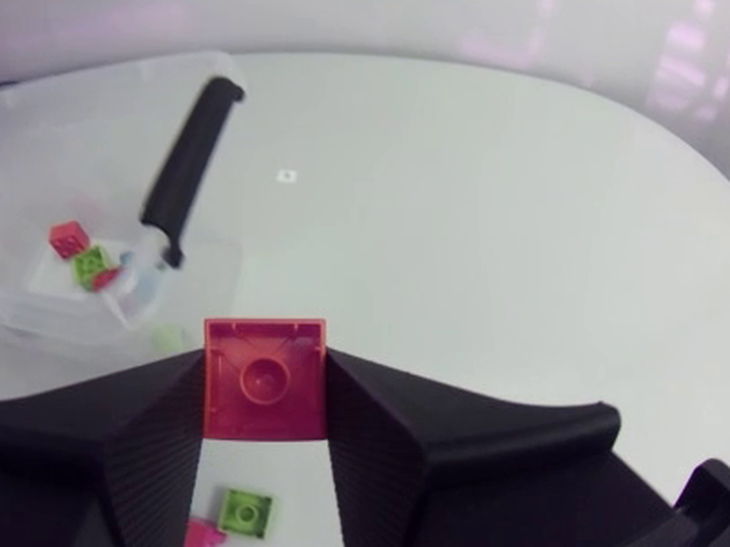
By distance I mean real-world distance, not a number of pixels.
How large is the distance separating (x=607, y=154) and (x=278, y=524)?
0.522 metres

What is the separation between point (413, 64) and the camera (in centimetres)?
52.8

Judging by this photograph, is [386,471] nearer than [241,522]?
Yes

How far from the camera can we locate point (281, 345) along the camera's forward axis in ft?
0.331

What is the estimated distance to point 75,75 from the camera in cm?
21.9

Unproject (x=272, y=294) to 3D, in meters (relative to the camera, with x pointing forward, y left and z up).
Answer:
(0.330, 0.075, -0.017)

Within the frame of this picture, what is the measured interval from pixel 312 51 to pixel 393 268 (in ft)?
1.313

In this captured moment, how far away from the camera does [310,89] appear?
48.8 cm

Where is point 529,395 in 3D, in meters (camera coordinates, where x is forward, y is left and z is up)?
(0.292, -0.131, -0.093)

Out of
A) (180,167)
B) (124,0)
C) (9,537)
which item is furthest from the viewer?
(124,0)

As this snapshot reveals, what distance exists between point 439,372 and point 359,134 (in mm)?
270

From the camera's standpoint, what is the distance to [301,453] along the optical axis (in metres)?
0.264

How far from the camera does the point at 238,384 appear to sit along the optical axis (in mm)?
96

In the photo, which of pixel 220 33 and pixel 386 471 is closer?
pixel 386 471

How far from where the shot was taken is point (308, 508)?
244 mm

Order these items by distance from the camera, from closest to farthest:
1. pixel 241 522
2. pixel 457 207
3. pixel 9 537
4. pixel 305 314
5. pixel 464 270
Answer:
pixel 9 537
pixel 241 522
pixel 305 314
pixel 464 270
pixel 457 207

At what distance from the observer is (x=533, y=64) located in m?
0.529

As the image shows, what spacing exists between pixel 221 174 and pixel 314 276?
161 millimetres

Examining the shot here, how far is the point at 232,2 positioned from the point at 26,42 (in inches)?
17.87

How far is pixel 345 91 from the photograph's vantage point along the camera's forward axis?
1.591 feet

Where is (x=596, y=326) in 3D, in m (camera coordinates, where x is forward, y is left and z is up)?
(0.323, -0.208, -0.048)

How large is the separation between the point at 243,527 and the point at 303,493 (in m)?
0.047

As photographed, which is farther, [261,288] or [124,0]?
[124,0]
